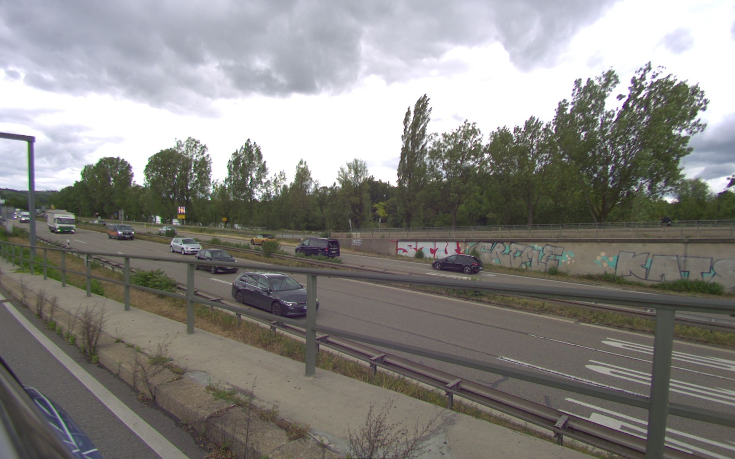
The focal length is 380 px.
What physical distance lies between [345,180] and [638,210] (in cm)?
4064

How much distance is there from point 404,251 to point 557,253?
1516 cm

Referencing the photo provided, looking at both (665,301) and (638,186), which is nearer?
(665,301)

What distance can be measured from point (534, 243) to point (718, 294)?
11604 millimetres

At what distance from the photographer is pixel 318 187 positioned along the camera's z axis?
244 ft

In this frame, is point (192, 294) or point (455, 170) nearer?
point (192, 294)

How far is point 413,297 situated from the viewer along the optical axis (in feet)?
66.7

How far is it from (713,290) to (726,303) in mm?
2711

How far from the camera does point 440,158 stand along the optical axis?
4451cm

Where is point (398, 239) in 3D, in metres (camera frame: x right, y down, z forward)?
(4.70, 1.42, 48.88)

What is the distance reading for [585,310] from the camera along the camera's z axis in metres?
16.9

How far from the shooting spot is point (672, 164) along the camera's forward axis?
36888 mm

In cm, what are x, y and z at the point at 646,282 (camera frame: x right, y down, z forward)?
(2012, 374, 2702)

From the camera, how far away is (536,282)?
2758 cm

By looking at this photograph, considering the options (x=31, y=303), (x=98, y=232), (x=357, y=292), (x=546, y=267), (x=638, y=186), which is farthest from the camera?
(x=98, y=232)

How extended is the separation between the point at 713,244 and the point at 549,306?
16.2m

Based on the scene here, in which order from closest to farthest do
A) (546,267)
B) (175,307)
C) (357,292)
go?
(175,307)
(357,292)
(546,267)

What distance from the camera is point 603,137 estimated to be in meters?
37.5

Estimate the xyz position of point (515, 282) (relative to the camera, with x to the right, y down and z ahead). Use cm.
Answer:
(1099, 375, 2722)

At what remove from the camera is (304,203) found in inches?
2818

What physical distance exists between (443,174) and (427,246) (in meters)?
9.66

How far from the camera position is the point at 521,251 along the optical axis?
32698 millimetres

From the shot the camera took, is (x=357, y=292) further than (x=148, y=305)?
Yes
